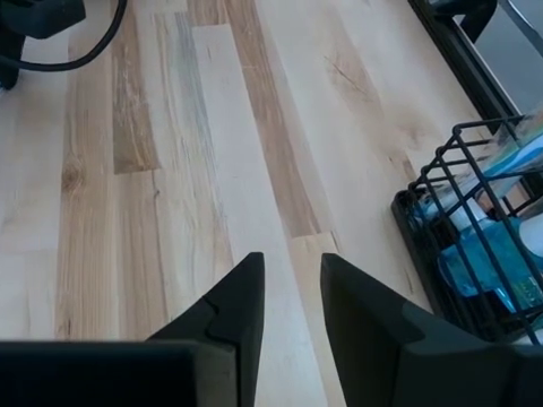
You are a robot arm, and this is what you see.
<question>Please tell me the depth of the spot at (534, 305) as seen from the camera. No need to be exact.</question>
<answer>21 cm.</answer>
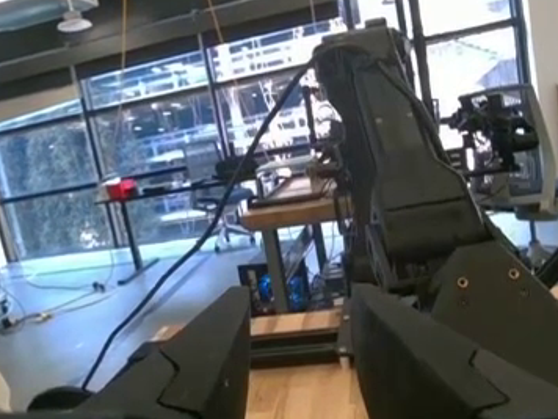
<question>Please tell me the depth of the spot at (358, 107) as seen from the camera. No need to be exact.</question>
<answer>40 cm.</answer>
